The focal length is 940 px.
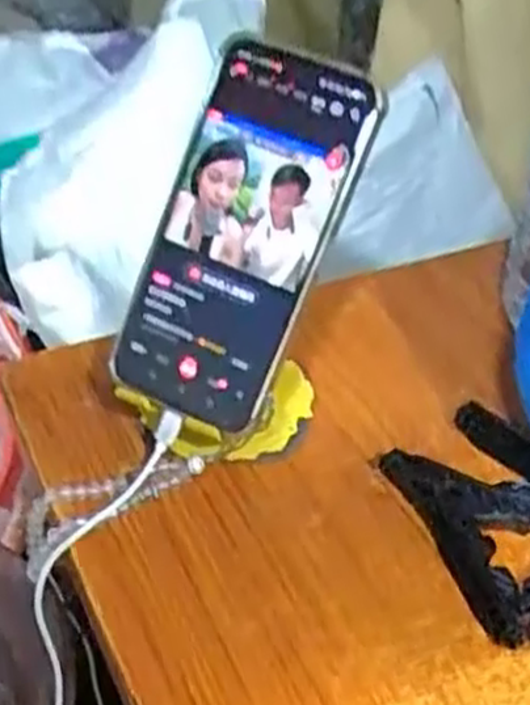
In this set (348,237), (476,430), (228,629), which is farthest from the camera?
(348,237)

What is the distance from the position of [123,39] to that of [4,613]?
0.717m

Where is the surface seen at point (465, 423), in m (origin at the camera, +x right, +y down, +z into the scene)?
(0.105, 0.038, 0.491)

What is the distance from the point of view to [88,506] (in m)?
0.441

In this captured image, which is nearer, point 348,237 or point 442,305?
point 442,305

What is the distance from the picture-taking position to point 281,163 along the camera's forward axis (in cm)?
44.5

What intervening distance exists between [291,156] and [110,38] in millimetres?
774

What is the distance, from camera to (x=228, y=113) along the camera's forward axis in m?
0.449

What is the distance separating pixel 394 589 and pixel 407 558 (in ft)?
0.066

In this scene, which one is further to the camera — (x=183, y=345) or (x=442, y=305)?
(x=442, y=305)

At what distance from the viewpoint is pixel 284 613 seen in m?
0.397

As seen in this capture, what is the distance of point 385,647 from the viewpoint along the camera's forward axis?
38.7 centimetres

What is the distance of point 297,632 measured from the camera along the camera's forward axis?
1.280 ft

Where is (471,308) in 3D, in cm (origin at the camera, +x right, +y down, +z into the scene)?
(12.3, -2.4, 57.0)

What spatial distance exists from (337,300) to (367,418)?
104 millimetres

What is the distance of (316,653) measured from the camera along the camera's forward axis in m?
0.383

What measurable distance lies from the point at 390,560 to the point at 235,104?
0.219m

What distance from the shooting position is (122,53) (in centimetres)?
113.3

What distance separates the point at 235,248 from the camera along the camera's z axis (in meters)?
0.446

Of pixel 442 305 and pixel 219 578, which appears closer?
pixel 219 578

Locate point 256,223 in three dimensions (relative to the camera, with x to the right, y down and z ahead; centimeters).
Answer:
(-0.4, -5.6, 44.2)

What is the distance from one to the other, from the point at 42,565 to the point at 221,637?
0.340ft

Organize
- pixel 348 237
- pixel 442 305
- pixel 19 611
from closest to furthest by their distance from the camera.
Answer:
pixel 442 305 < pixel 19 611 < pixel 348 237
